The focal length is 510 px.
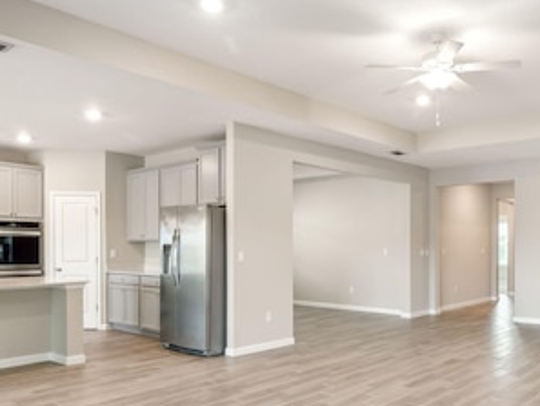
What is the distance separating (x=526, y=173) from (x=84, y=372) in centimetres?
701

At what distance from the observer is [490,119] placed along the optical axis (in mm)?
6778

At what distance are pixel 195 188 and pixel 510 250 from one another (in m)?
8.66

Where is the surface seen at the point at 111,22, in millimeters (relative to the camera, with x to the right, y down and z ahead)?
(-1171, -1342, 4302)

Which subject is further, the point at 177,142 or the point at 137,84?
the point at 177,142

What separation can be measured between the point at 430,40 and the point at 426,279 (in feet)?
19.4

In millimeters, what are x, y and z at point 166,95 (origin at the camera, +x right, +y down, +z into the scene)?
(-943, -983, 5178)

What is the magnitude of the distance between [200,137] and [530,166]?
17.1 feet

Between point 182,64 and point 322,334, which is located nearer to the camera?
point 182,64

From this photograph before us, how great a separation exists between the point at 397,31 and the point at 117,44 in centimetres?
224

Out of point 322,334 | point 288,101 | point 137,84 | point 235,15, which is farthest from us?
point 322,334

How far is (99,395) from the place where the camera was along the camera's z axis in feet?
14.5

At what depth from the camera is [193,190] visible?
720cm

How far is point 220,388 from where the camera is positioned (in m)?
4.52

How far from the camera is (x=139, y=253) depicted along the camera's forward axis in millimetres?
8680

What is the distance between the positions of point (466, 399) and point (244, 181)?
3479mm

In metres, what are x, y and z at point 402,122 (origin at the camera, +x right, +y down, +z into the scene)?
(1.87, -1.08, 7.07)

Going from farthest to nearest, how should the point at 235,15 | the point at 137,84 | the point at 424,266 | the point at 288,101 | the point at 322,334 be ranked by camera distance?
the point at 424,266
the point at 322,334
the point at 288,101
the point at 137,84
the point at 235,15

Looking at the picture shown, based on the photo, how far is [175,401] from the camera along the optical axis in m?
4.19

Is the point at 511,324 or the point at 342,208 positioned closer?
the point at 511,324

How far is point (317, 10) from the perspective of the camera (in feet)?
12.7

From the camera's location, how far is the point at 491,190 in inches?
440

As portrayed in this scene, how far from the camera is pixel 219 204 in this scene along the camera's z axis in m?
6.38
